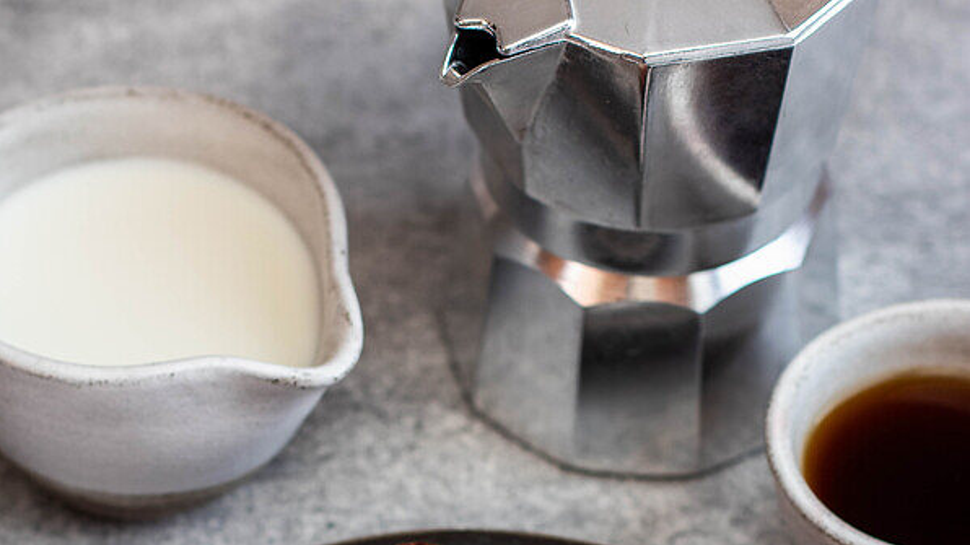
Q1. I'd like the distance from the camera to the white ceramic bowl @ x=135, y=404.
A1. 60.6 cm.

